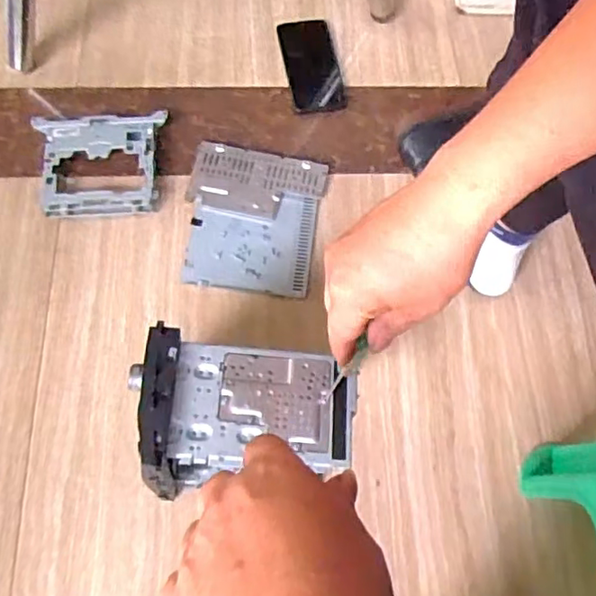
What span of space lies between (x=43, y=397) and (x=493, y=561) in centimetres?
53.0

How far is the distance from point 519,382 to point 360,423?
0.206m

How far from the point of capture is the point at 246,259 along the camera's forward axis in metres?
0.746

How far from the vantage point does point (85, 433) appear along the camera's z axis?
66.2cm

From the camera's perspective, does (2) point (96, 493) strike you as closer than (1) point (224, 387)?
No

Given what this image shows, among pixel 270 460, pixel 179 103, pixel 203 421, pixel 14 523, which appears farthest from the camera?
pixel 179 103

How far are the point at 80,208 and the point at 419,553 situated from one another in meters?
0.567

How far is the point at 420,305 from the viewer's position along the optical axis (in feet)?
1.113

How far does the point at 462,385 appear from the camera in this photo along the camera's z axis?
27.48 inches

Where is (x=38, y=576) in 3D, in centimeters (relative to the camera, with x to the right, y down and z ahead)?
(-26.8, 28.8, 60.5)

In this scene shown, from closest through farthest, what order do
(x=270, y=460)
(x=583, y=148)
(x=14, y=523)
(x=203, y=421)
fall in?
(x=270, y=460)
(x=583, y=148)
(x=203, y=421)
(x=14, y=523)

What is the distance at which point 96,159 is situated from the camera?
0.772 m

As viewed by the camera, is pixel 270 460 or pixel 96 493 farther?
pixel 96 493

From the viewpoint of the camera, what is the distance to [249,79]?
855 mm

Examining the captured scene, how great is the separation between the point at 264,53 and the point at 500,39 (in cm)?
37.2

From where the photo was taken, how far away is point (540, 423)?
686 millimetres

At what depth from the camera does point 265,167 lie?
2.582ft

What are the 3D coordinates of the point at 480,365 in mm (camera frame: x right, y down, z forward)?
(221, 82, 710)

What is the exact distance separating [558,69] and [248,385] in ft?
1.075

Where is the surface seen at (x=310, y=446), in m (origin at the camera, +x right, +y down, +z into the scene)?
(0.010, 0.121, 0.480)

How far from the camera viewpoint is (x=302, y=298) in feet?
2.372

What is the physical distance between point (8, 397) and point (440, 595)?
0.519 m
